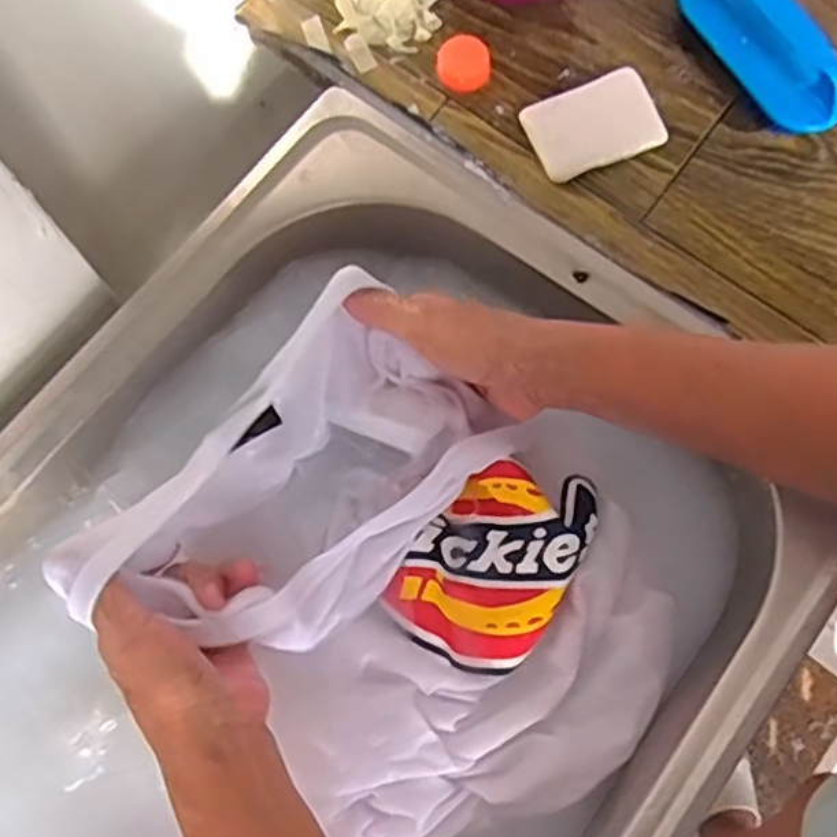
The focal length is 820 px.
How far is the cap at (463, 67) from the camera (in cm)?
49.8
